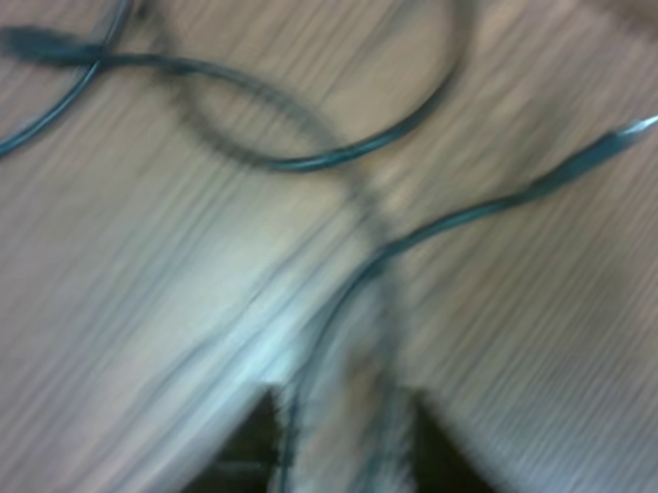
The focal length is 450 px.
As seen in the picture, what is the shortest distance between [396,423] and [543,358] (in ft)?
0.180

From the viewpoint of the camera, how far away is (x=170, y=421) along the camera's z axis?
157 mm

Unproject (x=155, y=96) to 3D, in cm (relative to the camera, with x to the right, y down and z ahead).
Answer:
(-6.6, -5.8, 17.3)

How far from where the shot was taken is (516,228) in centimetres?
15.4

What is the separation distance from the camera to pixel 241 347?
6.23 inches

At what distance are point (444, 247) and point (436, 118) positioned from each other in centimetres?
4.8

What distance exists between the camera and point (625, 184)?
0.152m

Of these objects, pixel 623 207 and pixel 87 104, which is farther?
pixel 87 104

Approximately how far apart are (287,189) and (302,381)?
68 millimetres

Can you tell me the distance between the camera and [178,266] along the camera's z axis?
0.538 feet

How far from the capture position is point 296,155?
165 millimetres

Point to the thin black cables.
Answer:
(313, 163)

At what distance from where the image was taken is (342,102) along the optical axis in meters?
0.166

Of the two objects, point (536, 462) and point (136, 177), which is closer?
point (536, 462)

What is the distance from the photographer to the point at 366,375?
0.502 ft

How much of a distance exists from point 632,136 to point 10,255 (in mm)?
233

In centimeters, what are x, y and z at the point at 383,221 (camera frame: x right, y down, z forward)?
(2.0, -0.9, 15.9)
